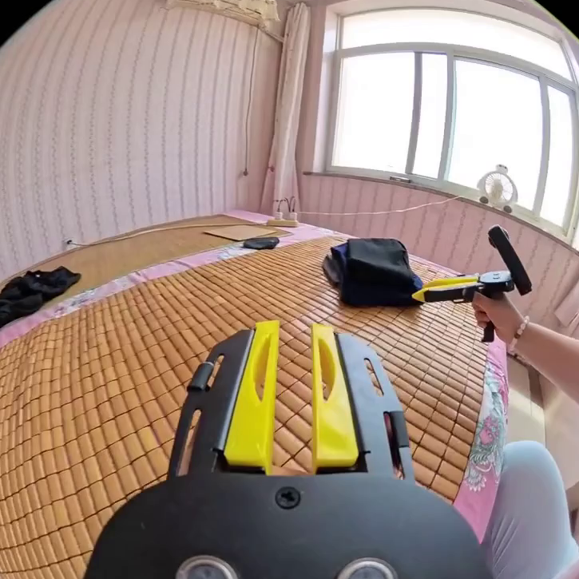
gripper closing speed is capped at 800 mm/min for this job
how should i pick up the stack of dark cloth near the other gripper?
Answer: grip it gently from the side, keeping the layers together
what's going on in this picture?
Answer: someone is using hand-held grippers with yellow jaws at a bed covered by a brown tiled mat, with dark clothes on it and a bright window behind.
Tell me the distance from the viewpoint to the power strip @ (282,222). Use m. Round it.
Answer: 1.9 m
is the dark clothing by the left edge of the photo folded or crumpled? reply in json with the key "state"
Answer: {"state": "crumpled"}
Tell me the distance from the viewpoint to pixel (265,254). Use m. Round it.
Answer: 1.2 m
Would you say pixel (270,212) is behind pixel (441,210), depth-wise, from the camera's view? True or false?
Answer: true
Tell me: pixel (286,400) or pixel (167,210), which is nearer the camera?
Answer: pixel (286,400)
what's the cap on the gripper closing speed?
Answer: the closing speed is capped at 800 mm/min.
